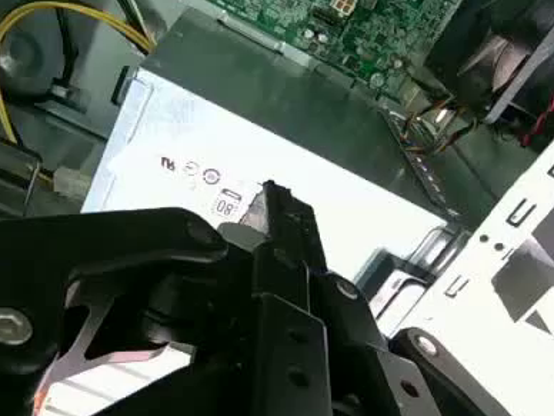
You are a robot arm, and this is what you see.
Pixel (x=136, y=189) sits 220 millimeters from the camera.
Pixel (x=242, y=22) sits 331 millimeters from the camera.
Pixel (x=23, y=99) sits 353 millimeters from the camera.
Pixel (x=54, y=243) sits 93 millimeters from the camera.
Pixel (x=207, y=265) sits 112 millimeters from the camera.
